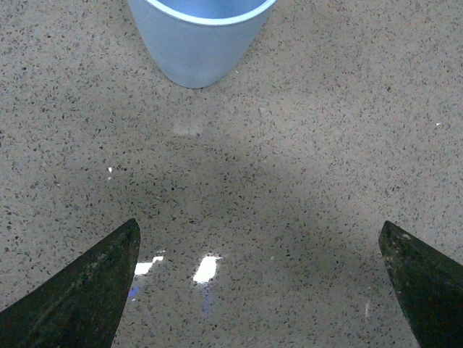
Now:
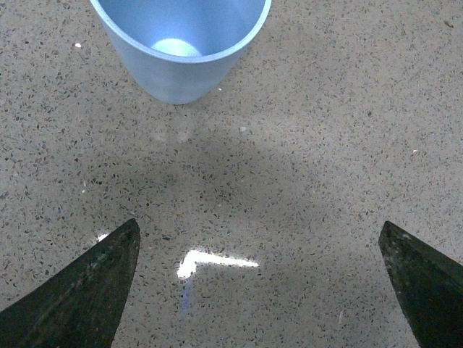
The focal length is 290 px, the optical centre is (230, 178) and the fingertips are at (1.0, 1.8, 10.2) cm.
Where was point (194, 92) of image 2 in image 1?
[213, 67]
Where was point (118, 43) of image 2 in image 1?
[139, 10]
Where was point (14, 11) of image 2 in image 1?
[36, 8]
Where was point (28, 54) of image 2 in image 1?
[51, 48]
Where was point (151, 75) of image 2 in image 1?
[170, 46]
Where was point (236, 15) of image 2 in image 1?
out of view
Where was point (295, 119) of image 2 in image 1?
[314, 97]
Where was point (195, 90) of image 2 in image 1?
[217, 65]
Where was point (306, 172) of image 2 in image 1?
[328, 150]
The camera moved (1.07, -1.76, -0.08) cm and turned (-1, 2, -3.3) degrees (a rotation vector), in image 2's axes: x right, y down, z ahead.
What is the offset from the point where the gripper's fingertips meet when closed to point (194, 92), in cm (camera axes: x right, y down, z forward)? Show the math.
In image 1: (213, 67)
Lens distortion: small
Without the rotation = (213, 67) rotated by (1, -2, 3.3) degrees = (209, 60)
Parallax in y = 60 - 92 = -32 px
Pixels from centre = 60 - 178 = -118 px
Depth = (focal length * move down - pixels from centre * move ahead) / parallax = (290 * (-1.76) - (-118) * (-0.08)) / (-32) = (-510.4 - 9.44) / (-32) = -519.84 / (-32) = 16.2 cm
Right of the camera = (x - centre x) * depth / focal length = (194 - 230) * 16.2 / 290 = -2.0 cm
Down from the camera = (y - centre y) * depth / focal length = (92 - 178) * 16.2 / 290 = -4.8 cm
Offset = (right, down, depth) - fingertips = (-2.0, -4.8, 16.2) - (1.0, 1.8, 10.2) = (-3.0, -6.6, 6.0) cm
If I closed now, would that point be between the fingertips? no
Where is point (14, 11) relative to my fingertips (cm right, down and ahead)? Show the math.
In image 1: (36, 8)
Lens distortion: small
Without the rotation = (36, 8) rotated by (1, -2, 3.3) degrees = (29, -15)
Parallax in y = -15 - 11 = -26 px
Pixels from centre = -15 - 178 = -193 px
Depth = (focal length * move down - pixels from centre * move ahead) / parallax = (290 * (-1.76) - (-193) * (-0.08)) / (-26) = (-510.4 - 15.44) / (-26) = -525.84 / (-26) = 20.2 cm
Right of the camera ≈ -15.2 cm
Down from the camera ≈ -11.7 cm
Offset = (right, down, depth) - fingertips = (-15.2, -11.7, 20.2) - (1.0, 1.8, 10.2) = (-16.2, -13.5, 10.0) cm
If I closed now, would that point be between the fingertips? no
